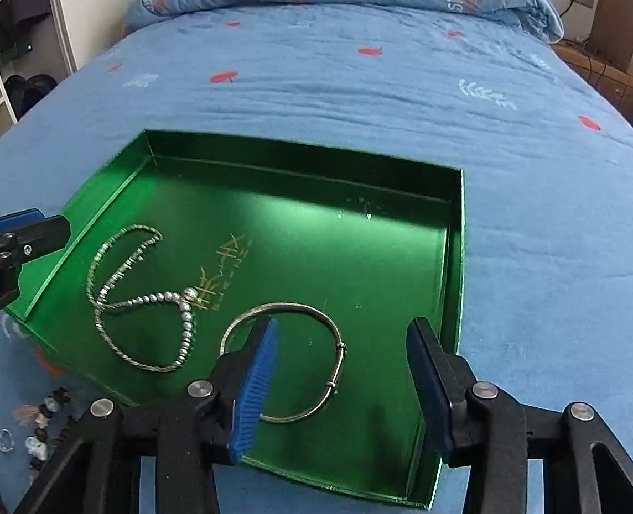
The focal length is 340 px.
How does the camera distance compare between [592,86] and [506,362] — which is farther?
[592,86]

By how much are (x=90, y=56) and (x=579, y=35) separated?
2.269 metres

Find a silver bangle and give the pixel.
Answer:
(290, 307)

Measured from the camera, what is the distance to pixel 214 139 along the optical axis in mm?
274

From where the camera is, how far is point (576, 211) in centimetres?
24.4

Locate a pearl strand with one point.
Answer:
(157,298)

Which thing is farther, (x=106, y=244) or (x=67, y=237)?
(x=106, y=244)

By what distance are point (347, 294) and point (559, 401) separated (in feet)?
0.484

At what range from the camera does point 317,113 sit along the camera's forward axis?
35.6 cm

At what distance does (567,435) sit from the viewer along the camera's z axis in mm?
56

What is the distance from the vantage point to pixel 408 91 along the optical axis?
0.394m

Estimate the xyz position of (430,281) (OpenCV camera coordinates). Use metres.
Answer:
(0.072, 0.016, 0.207)

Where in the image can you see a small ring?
(5, 439)

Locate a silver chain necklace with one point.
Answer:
(105, 254)

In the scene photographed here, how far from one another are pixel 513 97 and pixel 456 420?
0.498 metres

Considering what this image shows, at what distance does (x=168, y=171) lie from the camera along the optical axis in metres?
0.294

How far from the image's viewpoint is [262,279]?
0.704 feet

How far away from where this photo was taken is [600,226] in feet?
0.759

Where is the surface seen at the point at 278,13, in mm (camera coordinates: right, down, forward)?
(-119, -663, 759)

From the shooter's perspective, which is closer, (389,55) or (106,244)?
(106,244)

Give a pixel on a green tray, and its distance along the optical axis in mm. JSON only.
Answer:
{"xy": [307, 163], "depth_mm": 265}

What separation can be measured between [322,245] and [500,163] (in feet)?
0.667
